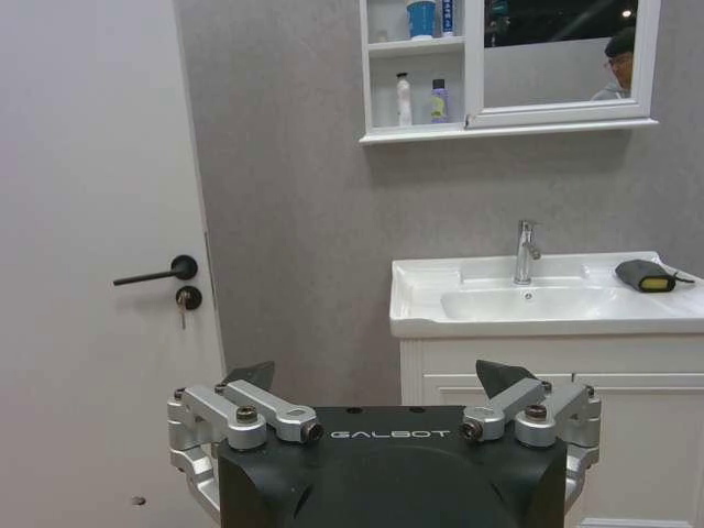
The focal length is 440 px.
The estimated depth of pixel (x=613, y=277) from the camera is 128.1 cm.
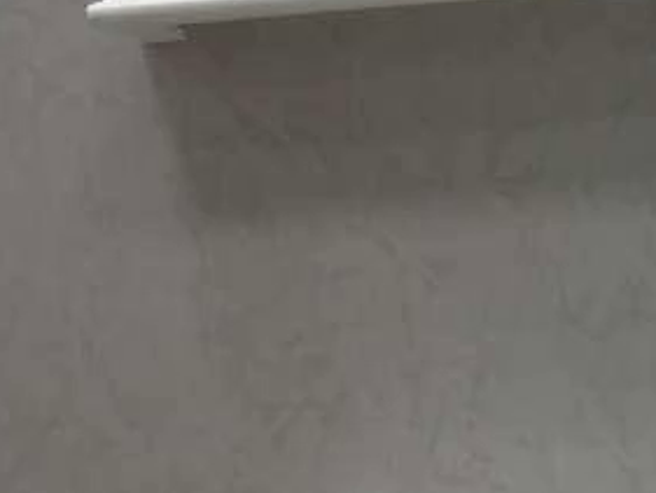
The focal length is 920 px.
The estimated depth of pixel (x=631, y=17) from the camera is 64.5 cm.
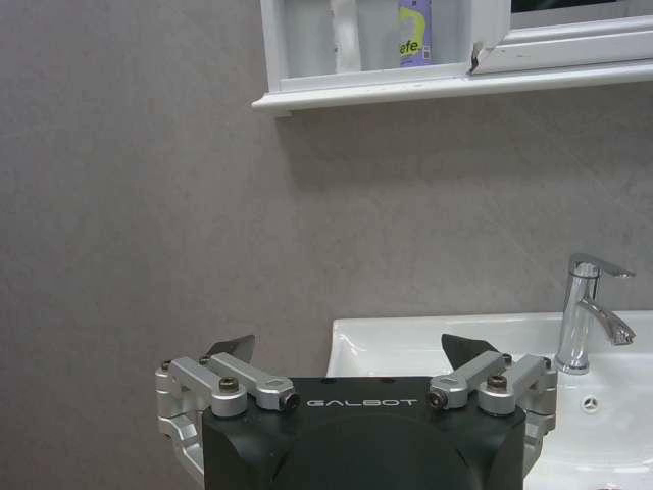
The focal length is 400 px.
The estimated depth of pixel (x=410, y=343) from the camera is 70.7 cm.
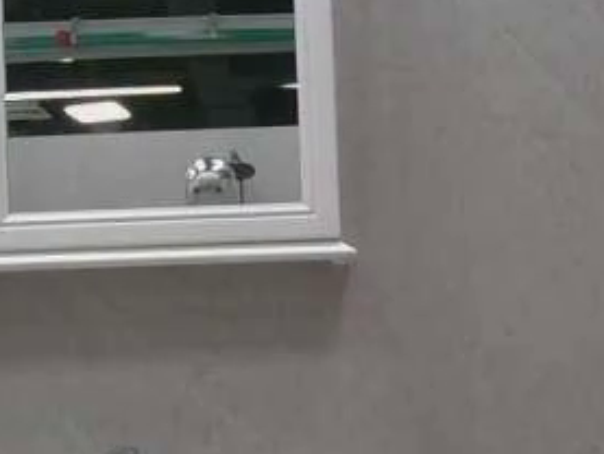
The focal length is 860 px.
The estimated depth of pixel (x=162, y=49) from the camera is 118.1 cm.
